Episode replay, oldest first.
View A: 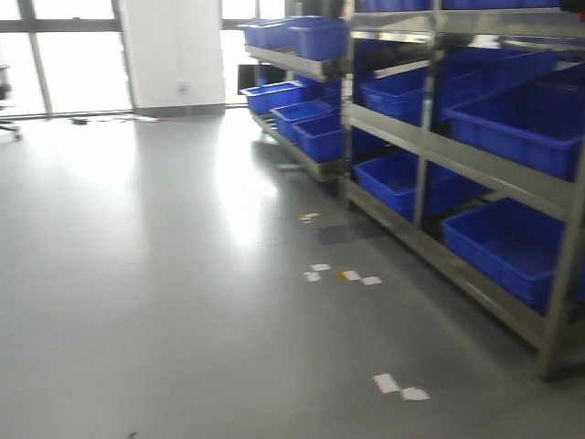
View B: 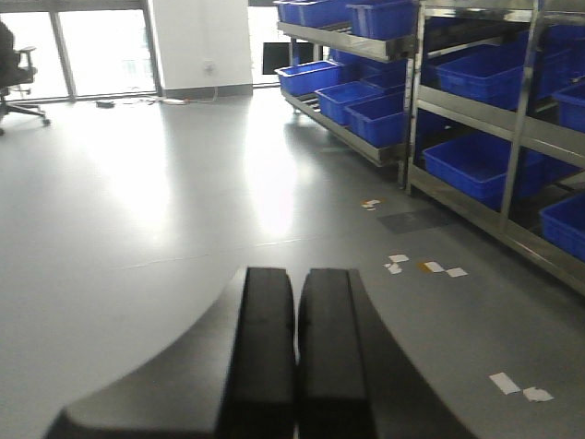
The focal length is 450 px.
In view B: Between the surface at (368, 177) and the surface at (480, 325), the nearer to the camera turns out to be the surface at (480, 325).
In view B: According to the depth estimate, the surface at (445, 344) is 1.43 meters from the camera.
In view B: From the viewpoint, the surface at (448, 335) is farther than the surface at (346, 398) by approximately 1.39 meters.
